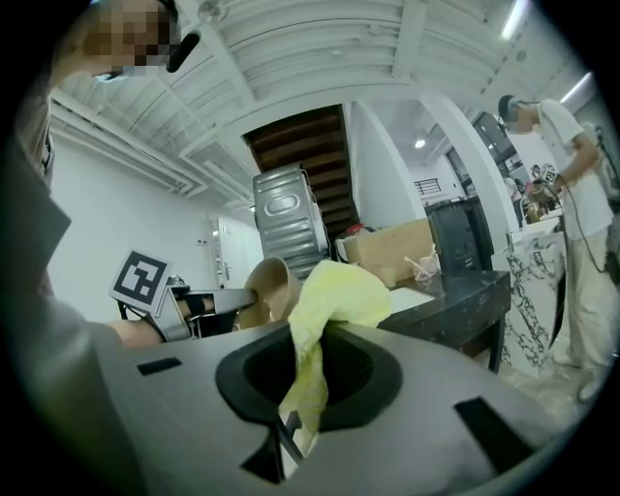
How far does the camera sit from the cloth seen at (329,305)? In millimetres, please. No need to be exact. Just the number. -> 96
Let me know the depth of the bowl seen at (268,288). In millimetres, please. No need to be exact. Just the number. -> 230
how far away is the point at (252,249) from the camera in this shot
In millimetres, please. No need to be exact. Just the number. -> 3375
